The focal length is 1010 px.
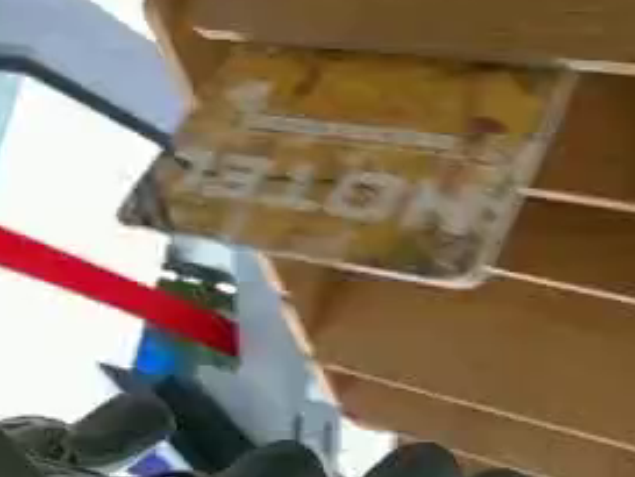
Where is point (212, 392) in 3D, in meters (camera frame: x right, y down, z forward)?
(-0.138, 0.200, 1.315)

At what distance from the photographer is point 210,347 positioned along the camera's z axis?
133.6 centimetres

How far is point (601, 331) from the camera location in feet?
0.707

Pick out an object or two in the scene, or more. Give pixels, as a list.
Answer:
- yellowish card [357, 164]

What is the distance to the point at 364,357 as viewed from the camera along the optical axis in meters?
0.232

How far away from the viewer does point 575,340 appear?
21.7cm

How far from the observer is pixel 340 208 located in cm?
12.8

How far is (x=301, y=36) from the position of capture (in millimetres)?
152

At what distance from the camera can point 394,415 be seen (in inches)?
9.81

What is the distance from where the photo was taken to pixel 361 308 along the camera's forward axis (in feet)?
0.776

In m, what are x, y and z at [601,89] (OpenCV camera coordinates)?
(0.044, -0.023, 0.158)
